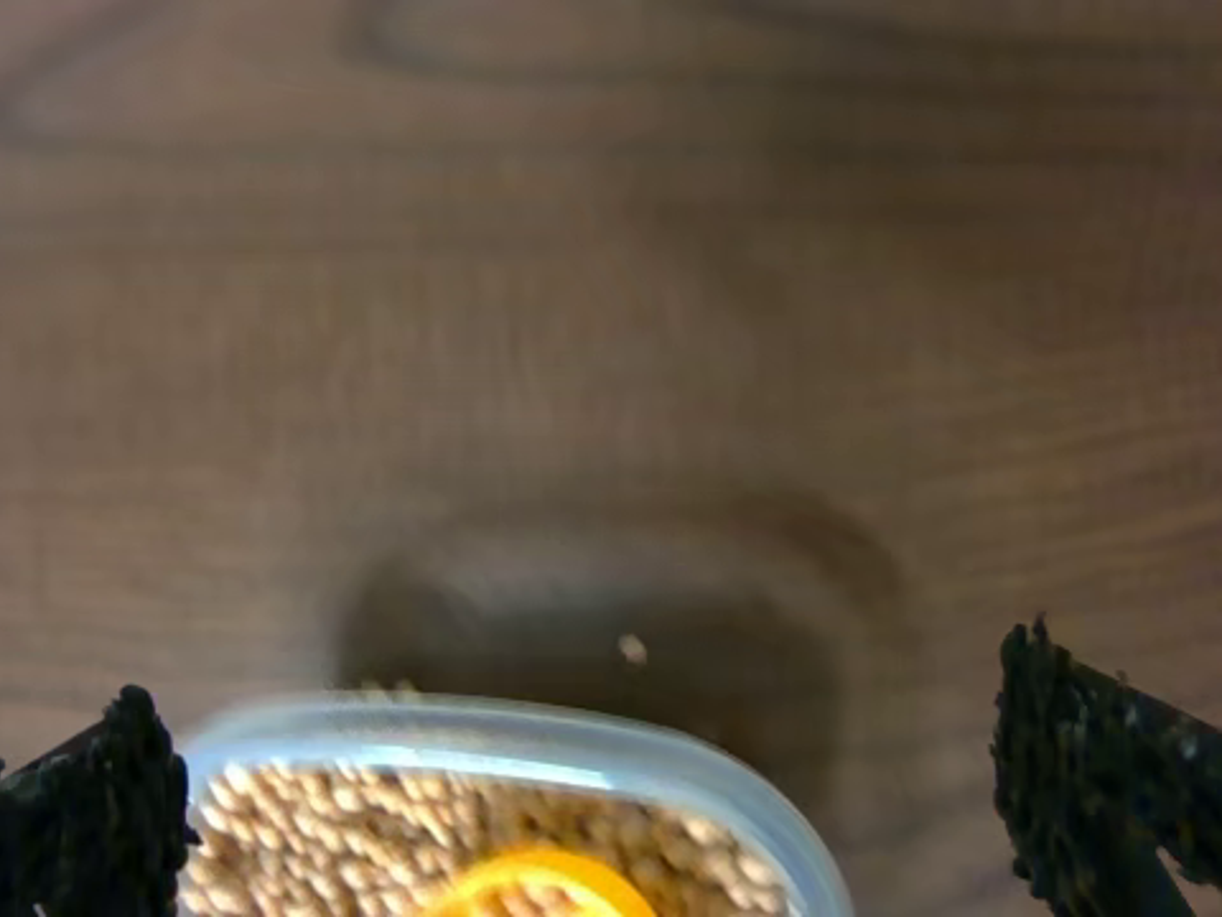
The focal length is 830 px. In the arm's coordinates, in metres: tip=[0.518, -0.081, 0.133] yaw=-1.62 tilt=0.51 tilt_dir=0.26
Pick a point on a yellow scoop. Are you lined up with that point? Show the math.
Yellow scoop: at (546, 867)
Where the gripper would land: (643, 604)
Offset right in the picture ≈ -0.018 m
Offset up in the picture ≈ -0.051 m
Picture right, in the arm's axes = (cos(yaw), sin(yaw)) = (cos(-1.62), sin(-1.62)) = (-0.049, -0.999)
Picture up, in the arm's axes = (-sin(yaw), cos(yaw)) = (0.999, -0.049)
Move = offset right * picture right + offset up * picture up = -0.018 * (-0.049, -0.999) + (-0.051) * (0.999, -0.049) = (-0.050, 0.020) m
New position = tip + move = (0.518, -0.081) + (-0.050, 0.020) = (0.468, -0.061) m
Length of the move = sqrt((-0.050)^2 + 0.020^2) = 0.054 m
Lined up (within 0.02 m)? 0.054 >= 0.02, so no
